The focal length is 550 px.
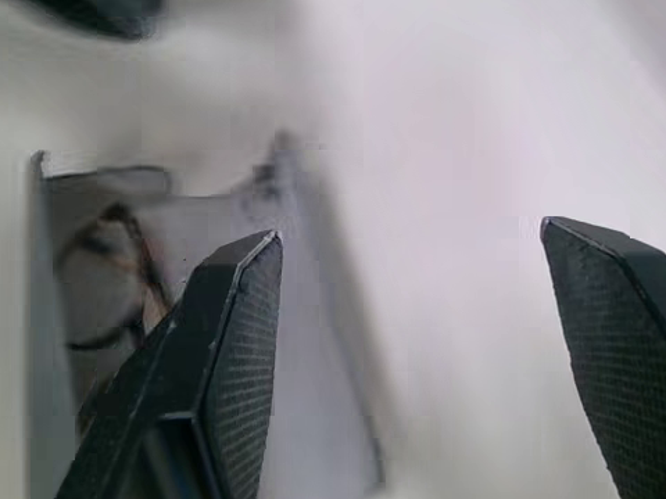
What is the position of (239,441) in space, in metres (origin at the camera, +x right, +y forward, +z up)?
(-0.012, 0.072, -0.025)

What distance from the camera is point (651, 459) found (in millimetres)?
67

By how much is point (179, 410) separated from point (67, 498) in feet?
0.043

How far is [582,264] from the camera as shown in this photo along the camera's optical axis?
85 mm

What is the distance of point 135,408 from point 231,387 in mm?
12

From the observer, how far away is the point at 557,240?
0.309ft

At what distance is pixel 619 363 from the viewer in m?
0.073

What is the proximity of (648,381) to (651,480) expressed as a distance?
12 mm

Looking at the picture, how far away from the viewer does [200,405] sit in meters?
0.062

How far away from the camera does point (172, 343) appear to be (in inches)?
2.70

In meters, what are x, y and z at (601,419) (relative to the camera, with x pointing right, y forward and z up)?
(0.039, 0.079, -0.025)

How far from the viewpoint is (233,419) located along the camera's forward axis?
0.071 meters

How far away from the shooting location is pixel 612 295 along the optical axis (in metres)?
0.074

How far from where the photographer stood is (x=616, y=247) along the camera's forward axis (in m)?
0.078

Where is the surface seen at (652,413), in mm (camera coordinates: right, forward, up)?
(39, 66, -20)
